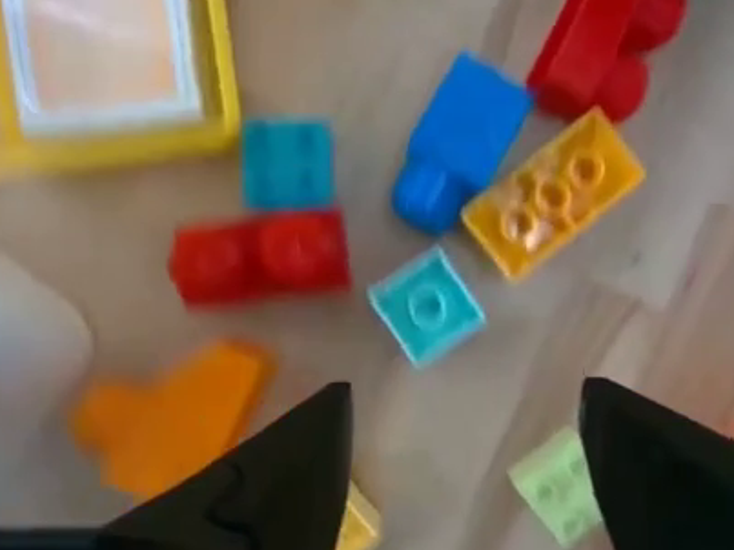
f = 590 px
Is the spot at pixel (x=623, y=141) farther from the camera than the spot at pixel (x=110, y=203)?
No.
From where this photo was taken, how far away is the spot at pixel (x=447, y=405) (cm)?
23.9 cm.
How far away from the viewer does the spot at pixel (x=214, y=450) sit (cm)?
21.2 cm.
